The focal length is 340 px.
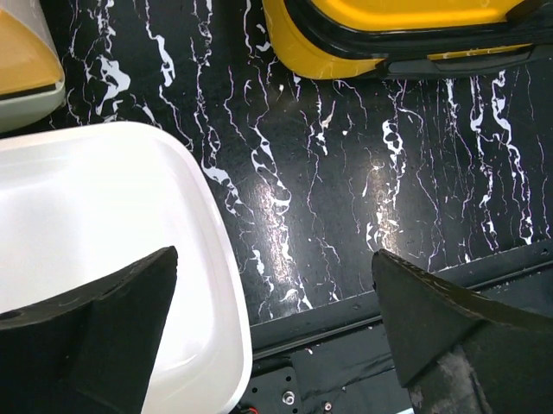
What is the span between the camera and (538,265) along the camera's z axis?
48.0 cm

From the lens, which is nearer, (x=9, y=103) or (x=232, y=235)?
(x=9, y=103)

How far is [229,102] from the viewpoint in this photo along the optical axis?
1.201ft

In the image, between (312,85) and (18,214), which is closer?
(18,214)

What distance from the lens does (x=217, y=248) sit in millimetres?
305

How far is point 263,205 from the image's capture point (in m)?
0.38

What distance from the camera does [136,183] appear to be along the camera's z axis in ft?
1.12

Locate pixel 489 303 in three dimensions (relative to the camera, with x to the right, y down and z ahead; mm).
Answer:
(52, 23, 82)

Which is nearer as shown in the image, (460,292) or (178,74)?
(460,292)

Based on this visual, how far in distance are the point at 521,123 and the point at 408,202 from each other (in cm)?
20.8

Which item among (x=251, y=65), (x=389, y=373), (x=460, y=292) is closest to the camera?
(x=460, y=292)

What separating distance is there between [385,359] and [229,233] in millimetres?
253

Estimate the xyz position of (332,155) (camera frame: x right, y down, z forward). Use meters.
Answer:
(0.064, -0.064, 0.396)

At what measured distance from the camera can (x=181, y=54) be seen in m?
0.35

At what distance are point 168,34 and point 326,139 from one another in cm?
20.4

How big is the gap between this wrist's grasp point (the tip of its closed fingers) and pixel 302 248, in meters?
0.25

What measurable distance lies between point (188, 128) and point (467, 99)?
35.8cm

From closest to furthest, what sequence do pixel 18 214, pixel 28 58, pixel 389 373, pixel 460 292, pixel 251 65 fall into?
pixel 460 292 < pixel 28 58 < pixel 18 214 < pixel 251 65 < pixel 389 373

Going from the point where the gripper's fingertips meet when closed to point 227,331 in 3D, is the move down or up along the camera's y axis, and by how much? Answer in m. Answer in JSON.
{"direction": "down", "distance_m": 0.101}

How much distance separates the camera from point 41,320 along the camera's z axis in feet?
0.22

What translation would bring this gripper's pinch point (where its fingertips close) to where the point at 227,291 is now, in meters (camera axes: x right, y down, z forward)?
(-0.044, 0.056, 0.159)

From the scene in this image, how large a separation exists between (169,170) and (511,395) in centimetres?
30.6

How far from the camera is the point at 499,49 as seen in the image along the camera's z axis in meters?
0.33

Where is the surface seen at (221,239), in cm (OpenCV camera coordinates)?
(-4.8, 2.5, 29.1)

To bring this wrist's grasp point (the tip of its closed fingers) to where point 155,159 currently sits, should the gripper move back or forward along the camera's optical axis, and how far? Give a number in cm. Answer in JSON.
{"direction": "forward", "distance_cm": 16.6}

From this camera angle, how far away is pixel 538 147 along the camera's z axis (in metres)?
0.47

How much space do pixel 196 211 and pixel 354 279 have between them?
20.8 cm
